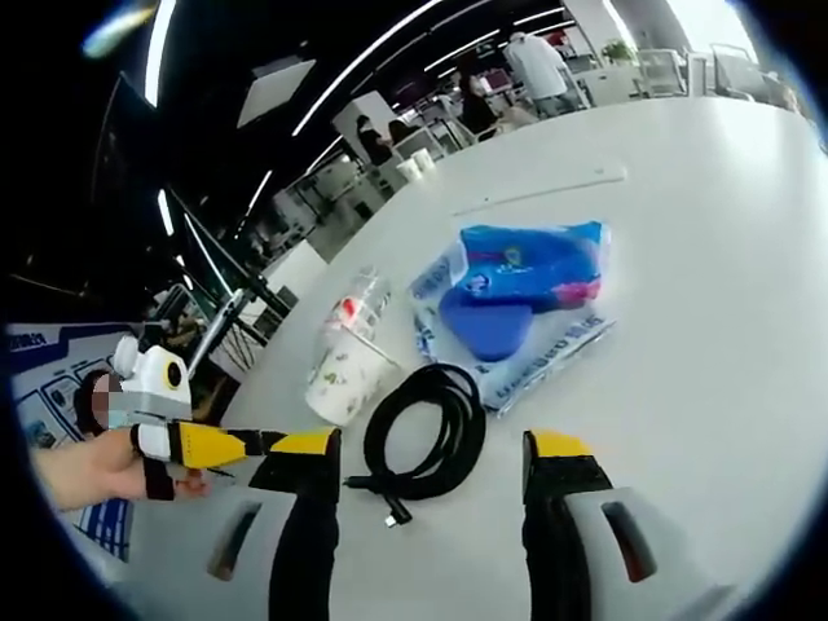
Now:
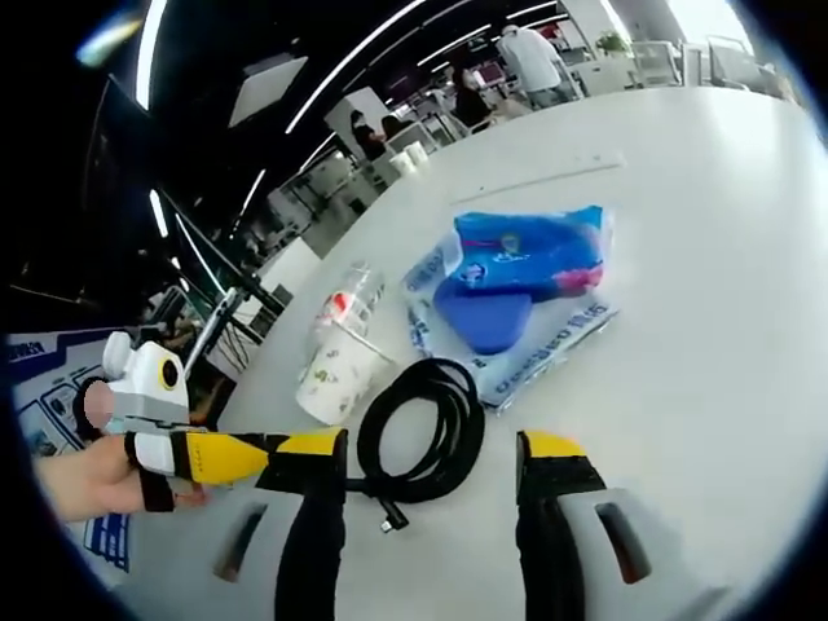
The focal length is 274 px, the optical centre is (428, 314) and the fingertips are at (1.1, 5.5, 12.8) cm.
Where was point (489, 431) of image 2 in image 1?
[490, 433]
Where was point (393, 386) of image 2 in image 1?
[400, 389]
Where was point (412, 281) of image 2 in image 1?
[418, 289]
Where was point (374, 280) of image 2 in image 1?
[381, 286]
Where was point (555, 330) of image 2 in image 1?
[553, 340]
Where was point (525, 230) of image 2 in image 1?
[528, 244]
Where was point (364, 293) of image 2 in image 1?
[371, 299]
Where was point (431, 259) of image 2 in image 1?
[437, 268]
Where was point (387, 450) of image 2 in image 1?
[392, 450]
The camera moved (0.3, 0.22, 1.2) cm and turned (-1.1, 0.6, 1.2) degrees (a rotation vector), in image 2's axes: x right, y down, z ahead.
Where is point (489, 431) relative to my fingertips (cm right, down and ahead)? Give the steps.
In image 1: (490, 433)
Lens distortion: small
Corrected for the turn = (490, 433) rotated by (1.1, -0.6, -1.2) degrees = (489, 425)
Shift in y = 425 - 431 = -6 px, too small to triangulate
Depth ≈ 15.9 cm
Right of the camera ≈ 3.9 cm
Down from the camera ≈ 7.5 cm
Offset = (right, down, depth) - fingertips = (3.9, 7.5, 15.9) - (1.1, 5.5, 12.8) = (2.8, 2.0, 3.1) cm
If I closed now, would that point be between the fingertips? no
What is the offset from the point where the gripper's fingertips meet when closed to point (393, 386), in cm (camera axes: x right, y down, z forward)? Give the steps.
In image 1: (400, 389)
Lens distortion: small
Corrected for the turn = (400, 389) rotated by (1.1, -0.6, -1.2) degrees = (399, 384)
Shift in x = 399 - 393 = 6 px, too small to triangulate
Depth ≈ 22.5 cm
Right of the camera ≈ -2.9 cm
Down from the camera ≈ 6.1 cm
Offset = (right, down, depth) - fingertips = (-2.9, 6.1, 22.5) - (1.1, 5.5, 12.8) = (-4.0, 0.6, 9.7) cm
If I closed now, would that point be between the fingertips? no
